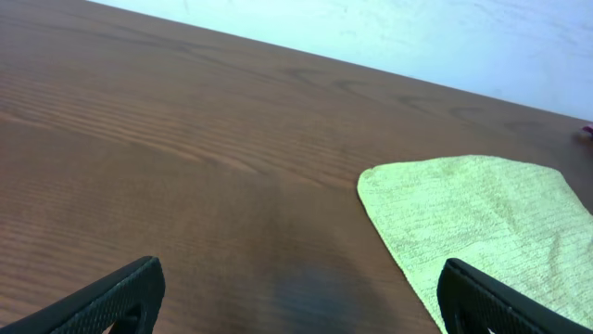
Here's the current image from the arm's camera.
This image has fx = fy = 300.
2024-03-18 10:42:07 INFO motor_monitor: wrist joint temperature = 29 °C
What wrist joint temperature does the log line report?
The log line reports a wrist joint temperature of 29 °C.

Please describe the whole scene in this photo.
A brown wooden surface fills most of the view, with a pale green cloth lying on its right side. A plain, light-coloured wall is behind it. Two black gripper fingertips show at the bottom left and bottom right.

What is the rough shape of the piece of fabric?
Roughly rectangular, with rounded corners

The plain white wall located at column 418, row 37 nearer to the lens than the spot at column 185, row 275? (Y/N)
N

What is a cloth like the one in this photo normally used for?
It is normally used for wiping or drying things.

